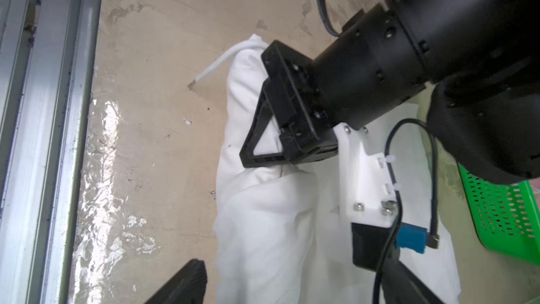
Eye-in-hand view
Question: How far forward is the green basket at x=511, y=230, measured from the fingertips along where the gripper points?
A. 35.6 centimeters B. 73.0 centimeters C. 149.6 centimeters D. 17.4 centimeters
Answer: D.

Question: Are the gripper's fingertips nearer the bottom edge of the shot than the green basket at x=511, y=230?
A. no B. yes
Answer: B.

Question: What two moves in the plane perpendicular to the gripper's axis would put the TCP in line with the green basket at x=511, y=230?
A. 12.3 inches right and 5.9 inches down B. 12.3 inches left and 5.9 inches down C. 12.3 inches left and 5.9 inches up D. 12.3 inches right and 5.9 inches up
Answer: A.

